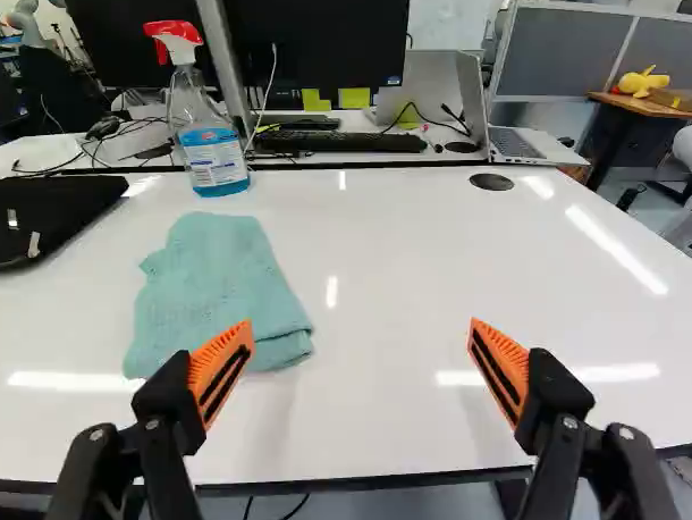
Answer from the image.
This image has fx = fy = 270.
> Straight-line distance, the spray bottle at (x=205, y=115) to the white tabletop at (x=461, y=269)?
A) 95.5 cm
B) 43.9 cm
B
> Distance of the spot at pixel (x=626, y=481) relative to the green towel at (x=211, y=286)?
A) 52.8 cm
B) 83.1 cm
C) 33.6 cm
C
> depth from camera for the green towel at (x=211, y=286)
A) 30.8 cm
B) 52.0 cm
A
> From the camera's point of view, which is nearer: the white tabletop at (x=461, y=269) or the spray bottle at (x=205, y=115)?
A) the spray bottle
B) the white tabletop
B
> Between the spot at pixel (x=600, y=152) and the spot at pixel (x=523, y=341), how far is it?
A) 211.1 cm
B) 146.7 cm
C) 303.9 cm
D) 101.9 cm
C
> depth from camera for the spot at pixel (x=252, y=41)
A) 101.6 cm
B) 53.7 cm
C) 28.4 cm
B
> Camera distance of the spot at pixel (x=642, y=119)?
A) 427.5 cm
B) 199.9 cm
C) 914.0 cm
B
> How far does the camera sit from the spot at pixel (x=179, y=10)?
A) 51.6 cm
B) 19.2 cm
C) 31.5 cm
A
